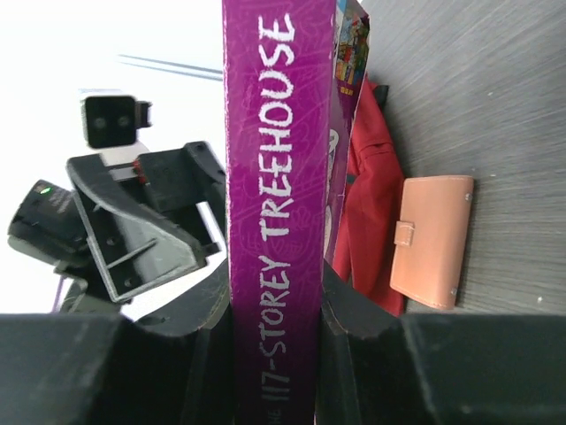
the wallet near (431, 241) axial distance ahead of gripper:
8 centimeters
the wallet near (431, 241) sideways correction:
right: 12 centimeters
